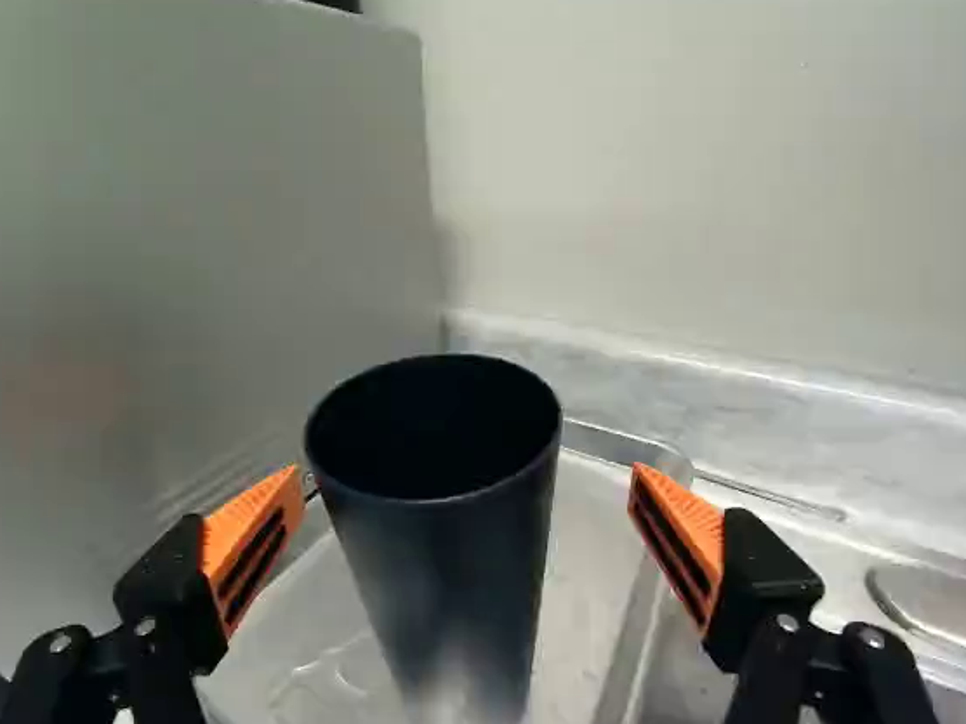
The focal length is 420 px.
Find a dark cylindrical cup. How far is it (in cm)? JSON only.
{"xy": [433, 450], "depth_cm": 19.3}
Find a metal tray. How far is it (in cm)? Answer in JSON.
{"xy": [301, 698], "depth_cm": 21.3}
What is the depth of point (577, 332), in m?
0.39
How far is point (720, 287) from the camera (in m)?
0.32
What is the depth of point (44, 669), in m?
0.09
